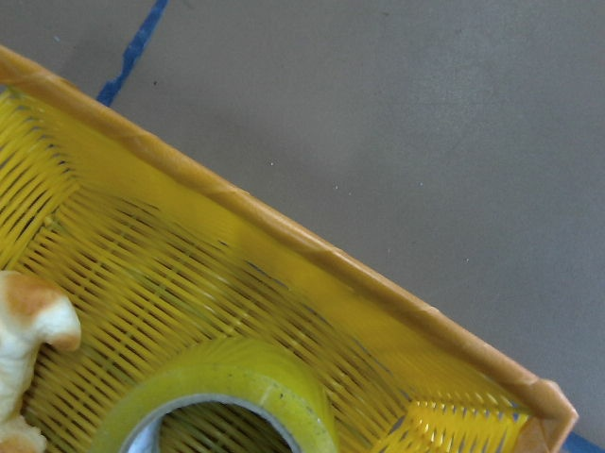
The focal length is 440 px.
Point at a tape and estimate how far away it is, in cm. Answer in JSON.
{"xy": [252, 375], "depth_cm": 18.1}
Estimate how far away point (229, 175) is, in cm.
24.6
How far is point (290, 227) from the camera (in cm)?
17.2
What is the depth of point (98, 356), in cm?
23.2
